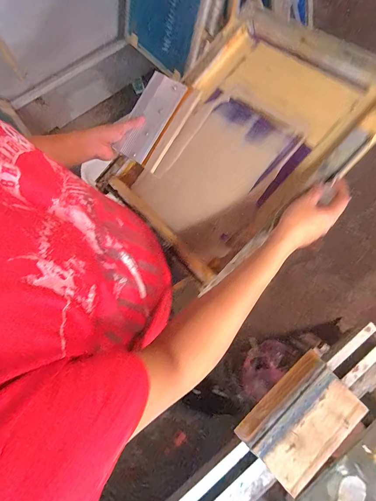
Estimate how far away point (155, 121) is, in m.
0.588
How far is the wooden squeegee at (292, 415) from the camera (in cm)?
44.5
